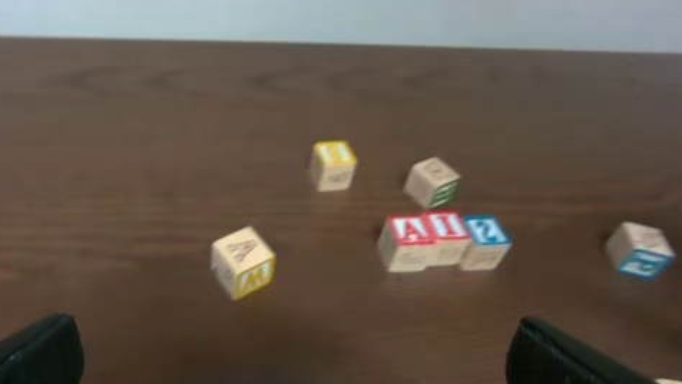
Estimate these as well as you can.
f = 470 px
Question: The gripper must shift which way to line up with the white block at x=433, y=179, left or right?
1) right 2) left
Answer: 1

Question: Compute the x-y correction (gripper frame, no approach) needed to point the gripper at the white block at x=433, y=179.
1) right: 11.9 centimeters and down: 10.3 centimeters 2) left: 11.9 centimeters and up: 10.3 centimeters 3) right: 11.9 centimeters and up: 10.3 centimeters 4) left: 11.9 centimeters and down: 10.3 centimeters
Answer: 1

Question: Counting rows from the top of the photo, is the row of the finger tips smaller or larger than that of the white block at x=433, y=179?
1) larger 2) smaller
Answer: 1

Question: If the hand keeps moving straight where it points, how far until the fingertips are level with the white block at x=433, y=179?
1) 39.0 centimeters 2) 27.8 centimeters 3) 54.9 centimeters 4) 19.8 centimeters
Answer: 2

